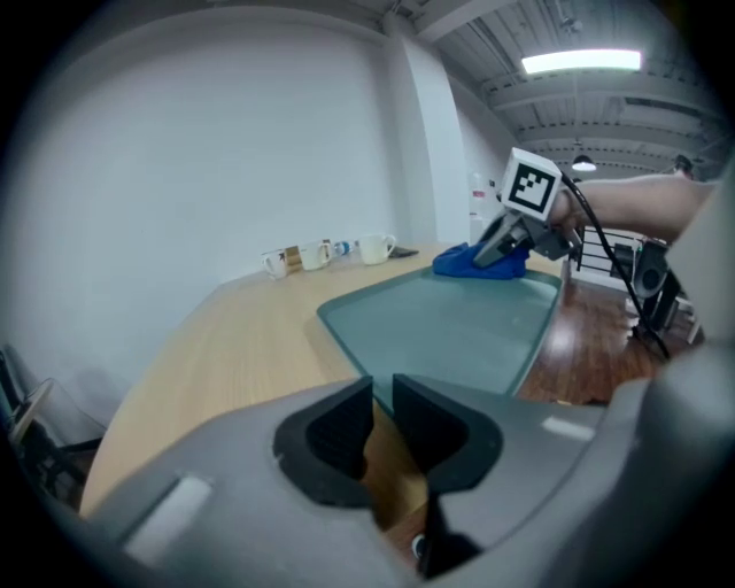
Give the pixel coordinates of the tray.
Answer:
459,327
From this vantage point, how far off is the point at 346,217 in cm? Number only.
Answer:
97.6
